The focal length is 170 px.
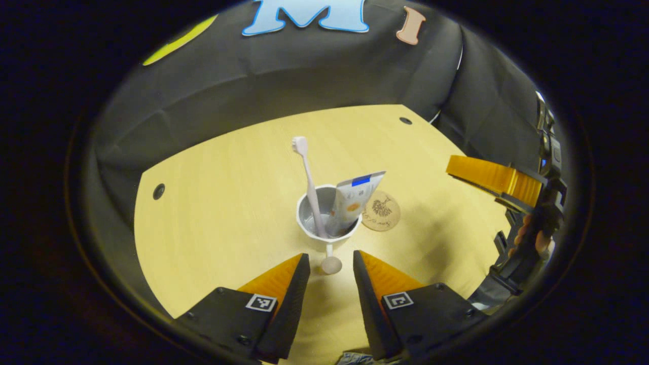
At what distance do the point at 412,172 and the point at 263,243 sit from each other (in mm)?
385

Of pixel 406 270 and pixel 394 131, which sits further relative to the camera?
pixel 394 131

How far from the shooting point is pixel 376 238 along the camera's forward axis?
0.269m

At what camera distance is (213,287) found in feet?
0.580

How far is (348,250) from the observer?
256 mm

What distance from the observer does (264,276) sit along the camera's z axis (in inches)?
3.73

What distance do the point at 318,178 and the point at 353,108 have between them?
414mm

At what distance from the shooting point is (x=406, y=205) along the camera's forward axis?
1.030ft

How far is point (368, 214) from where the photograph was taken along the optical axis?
290mm

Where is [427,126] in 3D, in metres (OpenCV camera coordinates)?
(0.445, -0.293, 0.558)

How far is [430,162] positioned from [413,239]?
0.283 meters

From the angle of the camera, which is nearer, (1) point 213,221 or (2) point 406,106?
(1) point 213,221

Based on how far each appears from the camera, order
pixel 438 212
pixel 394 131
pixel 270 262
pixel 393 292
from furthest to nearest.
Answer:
pixel 394 131
pixel 438 212
pixel 270 262
pixel 393 292

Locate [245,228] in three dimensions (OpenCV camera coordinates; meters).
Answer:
(-0.146, 0.087, 0.262)

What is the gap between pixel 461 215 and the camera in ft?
1.007

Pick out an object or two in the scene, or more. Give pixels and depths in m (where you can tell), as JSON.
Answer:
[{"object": "table", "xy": [228, 203], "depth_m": 0.288}, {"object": "smooth matt plastic cup", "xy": [327, 230]}, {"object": "matt cork-like coaster", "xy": [381, 218], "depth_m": 0.288}]

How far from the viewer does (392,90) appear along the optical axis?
1.815ft

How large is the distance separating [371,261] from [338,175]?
25.5 centimetres
